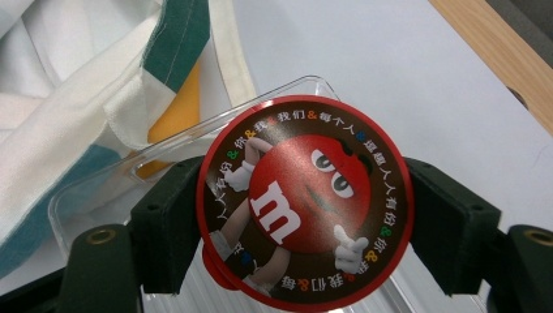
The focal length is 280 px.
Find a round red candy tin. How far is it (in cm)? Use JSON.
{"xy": [304, 202], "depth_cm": 8.1}
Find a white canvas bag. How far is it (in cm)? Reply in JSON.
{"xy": [72, 98], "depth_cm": 16.5}
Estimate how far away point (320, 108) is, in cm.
8.4
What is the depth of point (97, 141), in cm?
14.2
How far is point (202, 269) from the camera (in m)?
0.196
